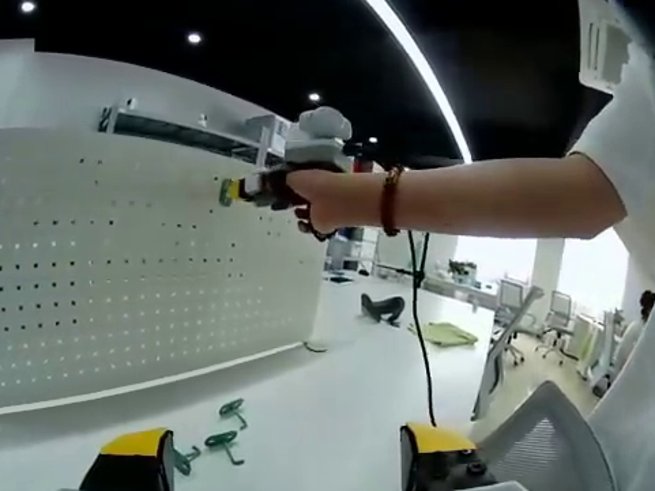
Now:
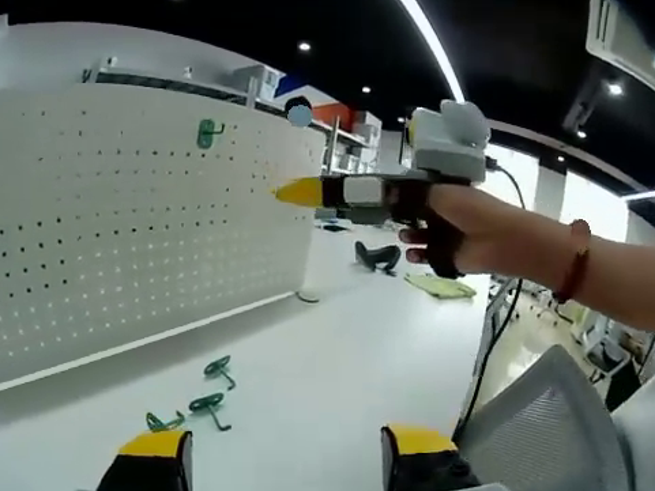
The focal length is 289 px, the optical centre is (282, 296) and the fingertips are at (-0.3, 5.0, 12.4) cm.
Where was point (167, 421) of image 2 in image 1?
[185, 454]
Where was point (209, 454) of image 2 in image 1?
[221, 485]
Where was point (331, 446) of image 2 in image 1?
[340, 480]
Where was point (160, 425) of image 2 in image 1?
[177, 456]
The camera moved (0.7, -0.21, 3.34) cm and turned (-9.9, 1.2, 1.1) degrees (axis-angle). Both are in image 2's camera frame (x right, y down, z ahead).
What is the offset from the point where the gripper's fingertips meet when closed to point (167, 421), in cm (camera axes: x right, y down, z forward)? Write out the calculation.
Same point in image 1: (185, 454)
Lens distortion: too large to triangulate
Depth: about 28.5 cm
Right of the camera: about -12.9 cm
Down from the camera: about 14.1 cm
From the fingertips = (right, down, depth) - fingertips = (-12.9, 14.1, 28.5) - (-0.3, 5.0, 12.4) = (-12.6, 9.1, 16.1) cm
Is that point where the fingertips would close? no
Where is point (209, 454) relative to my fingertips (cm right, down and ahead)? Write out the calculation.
Same point in image 1: (221, 485)
Lens distortion: too large to triangulate
Depth: about 25.5 cm
Right of the camera: about -7.4 cm
Down from the camera: about 16.1 cm
From the fingertips = (right, down, depth) - fingertips = (-7.4, 16.1, 25.5) - (-0.3, 5.0, 12.4) = (-7.1, 11.1, 13.1) cm
Is that point where the fingertips would close? no
